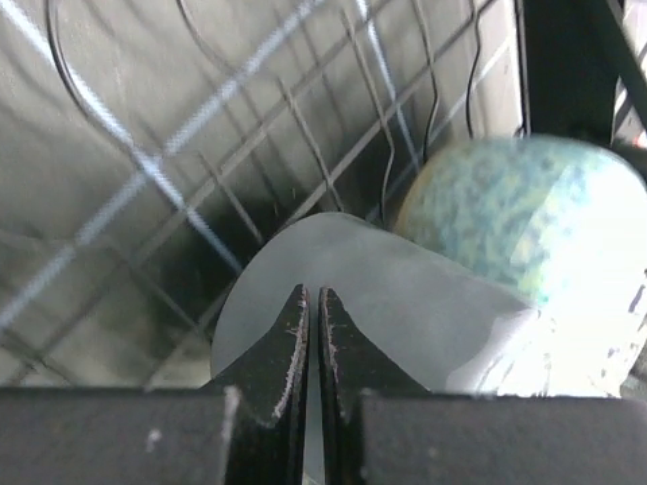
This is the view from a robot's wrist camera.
<question>Compute the norm of the vector from the grey mug @ (390, 297) to the speckled mug @ (523, 214). (Unit: mm) Tell me briefly.</question>
<answer>Straight line: 80 mm.</answer>
<question>Does the grey mug @ (390, 297) appear deeper in the image than the speckled mug @ (523, 214)? Yes or no?</question>
<answer>No.</answer>
<question>How much distance lies between pixel (433, 288) and pixel (128, 357), point to point? (Unit: mm) Tell me briefly.</question>
<answer>Best guess: 111 mm.</answer>
<question>Please report the distance between the lens and pixel (128, 357). (Unit: mm) Tell me briefly.</question>
<answer>It's about 188 mm away.</answer>
